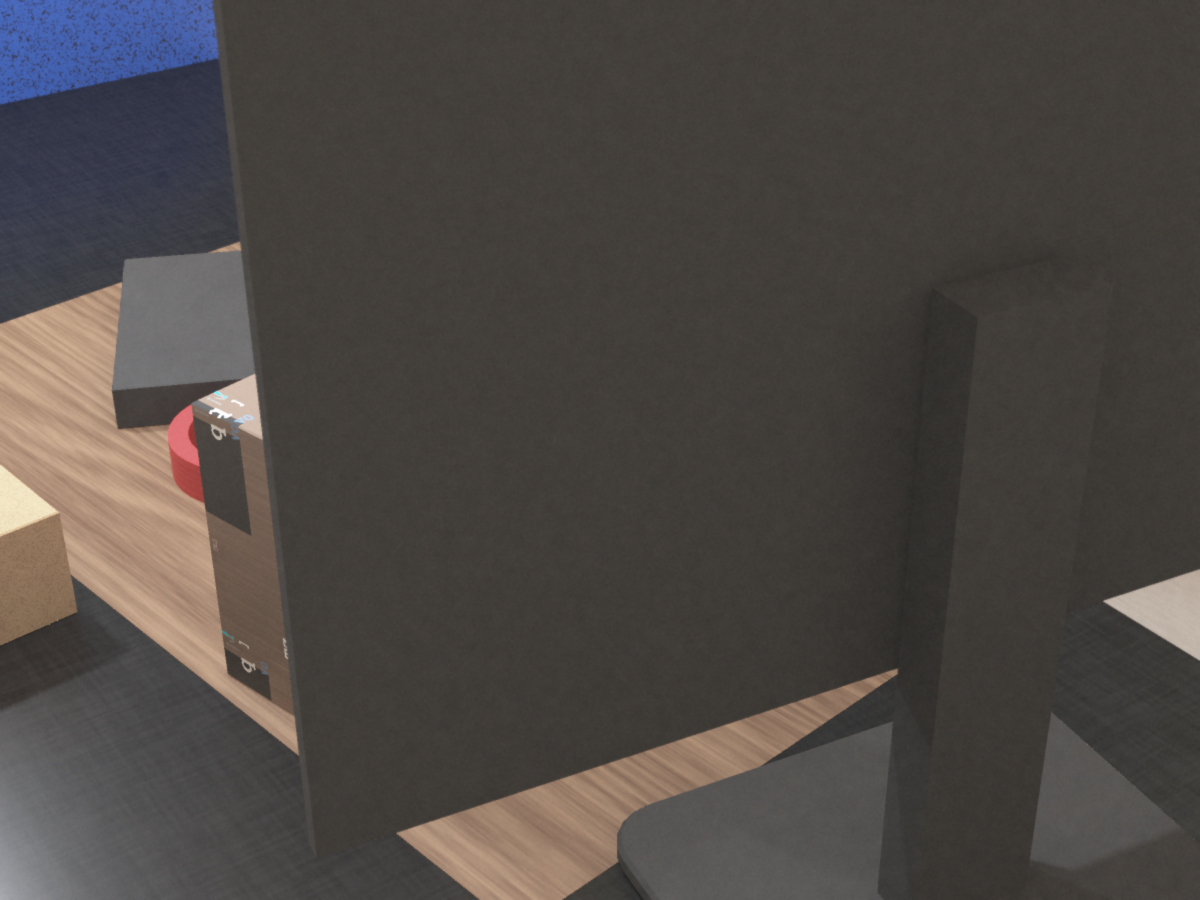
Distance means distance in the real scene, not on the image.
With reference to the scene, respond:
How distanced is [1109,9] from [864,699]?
0.38 meters

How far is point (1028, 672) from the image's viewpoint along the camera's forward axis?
0.69m

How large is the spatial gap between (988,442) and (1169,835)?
0.25 m

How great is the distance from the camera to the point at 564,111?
20.73 inches

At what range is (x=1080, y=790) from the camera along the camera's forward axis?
807 mm

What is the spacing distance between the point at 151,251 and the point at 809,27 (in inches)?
33.97

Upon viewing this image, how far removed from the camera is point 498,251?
0.54 meters

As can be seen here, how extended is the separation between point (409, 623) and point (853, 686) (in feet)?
1.17

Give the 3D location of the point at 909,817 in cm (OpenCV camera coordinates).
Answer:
(11.9, 14.1, 71.6)

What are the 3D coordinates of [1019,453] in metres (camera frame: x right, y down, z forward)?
(0.143, 0.001, 0.636)

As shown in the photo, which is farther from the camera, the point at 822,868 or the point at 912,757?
the point at 822,868

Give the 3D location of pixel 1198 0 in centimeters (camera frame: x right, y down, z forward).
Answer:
(19.7, -14.8, 61.4)

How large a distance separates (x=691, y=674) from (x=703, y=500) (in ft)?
0.23

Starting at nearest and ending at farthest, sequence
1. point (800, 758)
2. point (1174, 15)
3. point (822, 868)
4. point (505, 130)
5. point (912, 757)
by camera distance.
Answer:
point (505, 130) < point (1174, 15) < point (912, 757) < point (822, 868) < point (800, 758)

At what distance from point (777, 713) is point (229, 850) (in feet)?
0.84

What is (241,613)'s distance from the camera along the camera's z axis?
0.87 meters

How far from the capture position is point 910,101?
1.902 feet

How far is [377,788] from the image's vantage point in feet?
2.00

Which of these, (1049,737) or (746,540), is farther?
(1049,737)

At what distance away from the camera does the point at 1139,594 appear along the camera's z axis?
2129 millimetres

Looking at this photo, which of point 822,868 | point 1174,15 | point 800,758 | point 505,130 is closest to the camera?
point 505,130

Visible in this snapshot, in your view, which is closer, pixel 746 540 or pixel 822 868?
pixel 746 540

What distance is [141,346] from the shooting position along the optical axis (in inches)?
44.77
